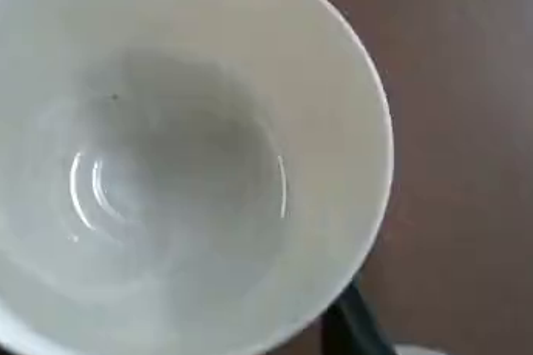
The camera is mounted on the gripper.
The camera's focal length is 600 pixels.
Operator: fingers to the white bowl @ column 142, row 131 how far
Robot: 0.050 m.
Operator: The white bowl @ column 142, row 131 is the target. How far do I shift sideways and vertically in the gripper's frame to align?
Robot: 0.005 m to the left, 0.033 m up.
